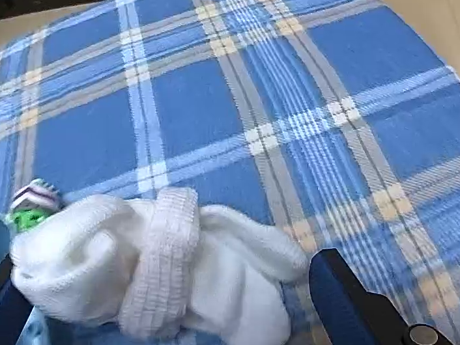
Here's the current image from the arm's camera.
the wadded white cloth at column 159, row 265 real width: 4 centimetres.
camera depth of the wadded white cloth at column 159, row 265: 10 centimetres.
